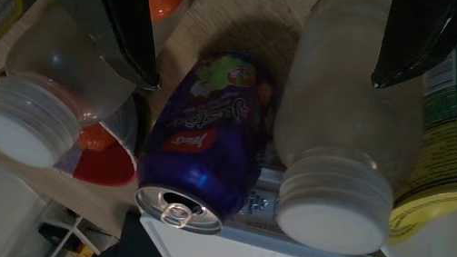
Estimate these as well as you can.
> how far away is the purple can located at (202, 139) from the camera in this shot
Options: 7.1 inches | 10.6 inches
7.1 inches
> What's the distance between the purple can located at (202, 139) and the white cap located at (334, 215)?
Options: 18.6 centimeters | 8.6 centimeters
8.6 centimeters
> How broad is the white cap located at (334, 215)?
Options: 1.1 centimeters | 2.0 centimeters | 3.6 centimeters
3.6 centimeters
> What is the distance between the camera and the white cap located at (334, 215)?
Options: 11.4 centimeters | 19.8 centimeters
11.4 centimeters
